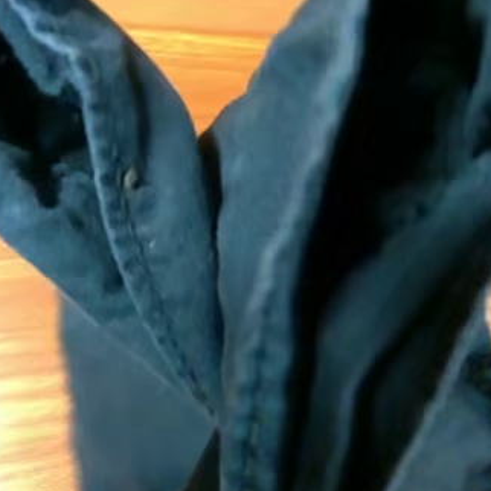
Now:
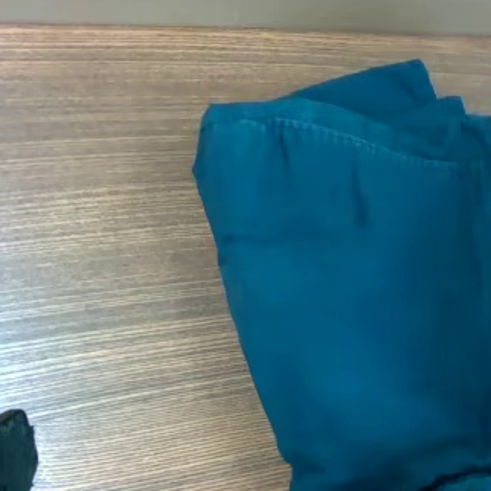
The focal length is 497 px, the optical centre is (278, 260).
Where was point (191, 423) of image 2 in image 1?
out of view
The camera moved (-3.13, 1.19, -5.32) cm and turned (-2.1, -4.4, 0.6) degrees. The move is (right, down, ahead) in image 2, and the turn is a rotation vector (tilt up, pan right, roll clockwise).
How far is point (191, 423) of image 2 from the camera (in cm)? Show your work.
In image 1: out of view, so can't triangulate
Depth ~ 30.9 cm
